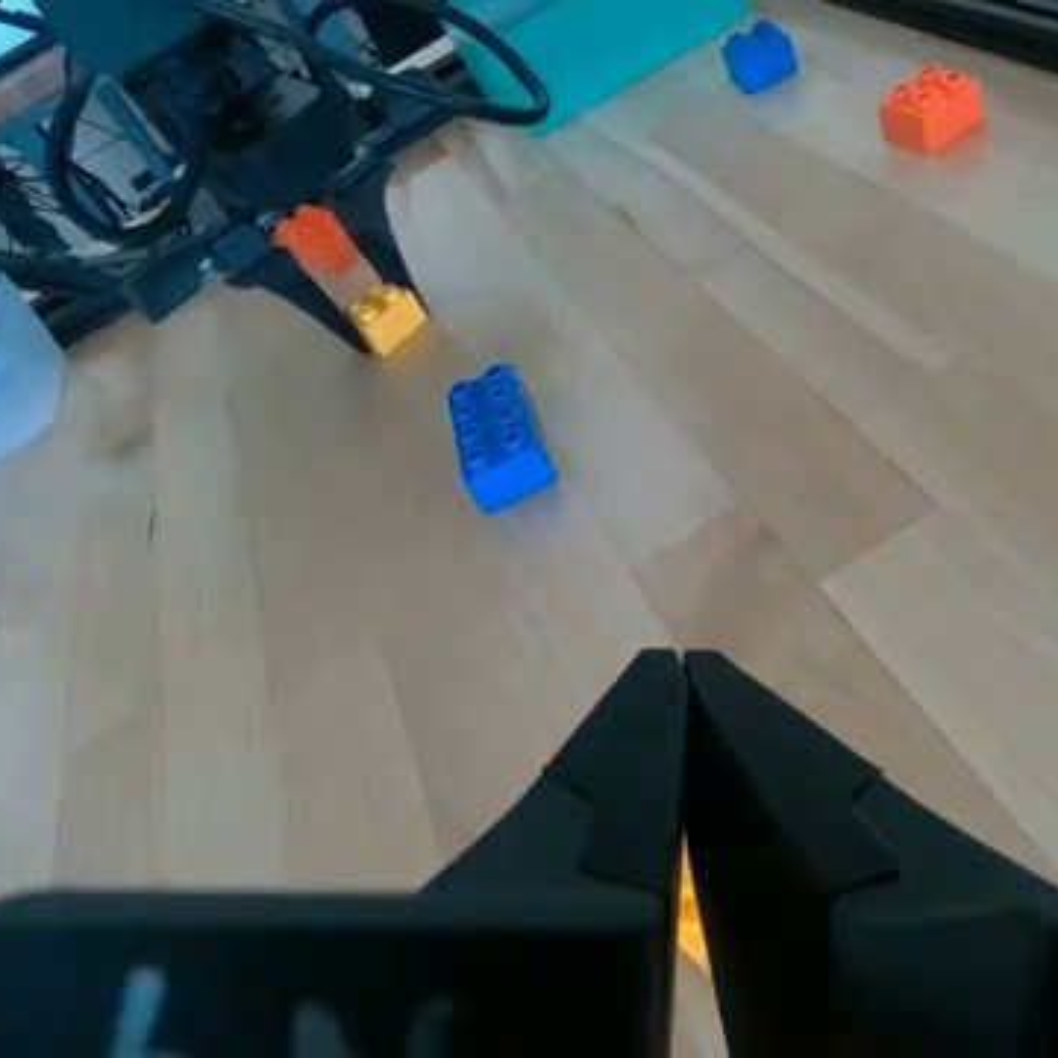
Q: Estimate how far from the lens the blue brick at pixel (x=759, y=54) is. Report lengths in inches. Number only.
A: 21.0
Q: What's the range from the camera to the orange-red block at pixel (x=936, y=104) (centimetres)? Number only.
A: 42.4
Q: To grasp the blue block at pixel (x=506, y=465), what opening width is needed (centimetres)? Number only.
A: 3.5
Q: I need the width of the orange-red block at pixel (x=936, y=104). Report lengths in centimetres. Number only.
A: 4.5
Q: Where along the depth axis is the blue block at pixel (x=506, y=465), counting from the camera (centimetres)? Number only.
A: 37.5
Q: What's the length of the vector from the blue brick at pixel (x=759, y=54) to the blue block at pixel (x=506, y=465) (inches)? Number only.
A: 12.3
